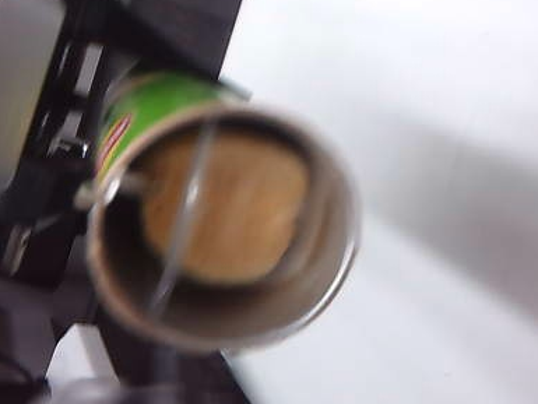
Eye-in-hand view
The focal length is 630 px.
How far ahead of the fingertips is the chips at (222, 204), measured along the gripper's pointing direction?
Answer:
Estimated 7.4 centimeters.
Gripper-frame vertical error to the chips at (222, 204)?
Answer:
Go 3.2 centimeters down.
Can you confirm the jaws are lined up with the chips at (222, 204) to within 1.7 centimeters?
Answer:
no
